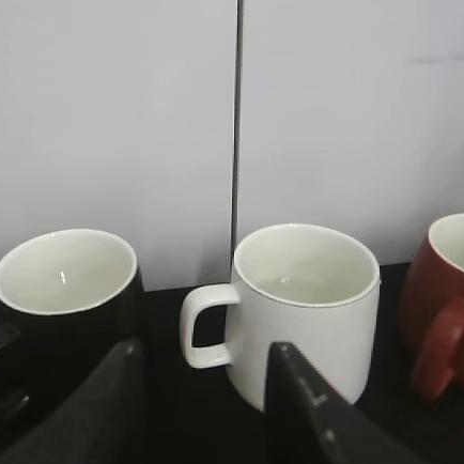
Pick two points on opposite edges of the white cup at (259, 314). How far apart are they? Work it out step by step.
Physical span ≈ 10.6 cm
Edges: (183, 305), (375, 328)
Span in pixels = √((375 − 183)² + (328 − 305)²) = 193 px
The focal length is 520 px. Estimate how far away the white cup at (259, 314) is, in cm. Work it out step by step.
Distance from the camera = focal length × physical span ÷ span in pixels = 520 × 10.6 ÷ 193 = 28.6 cm
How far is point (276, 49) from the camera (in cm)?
32.2
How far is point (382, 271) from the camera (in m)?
0.421
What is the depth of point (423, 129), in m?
0.372
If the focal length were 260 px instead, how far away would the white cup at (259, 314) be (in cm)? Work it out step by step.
Distance from the camera = focal length × physical span ÷ span in pixels = 260 × 10.6 ÷ 193 = 14.3 cm
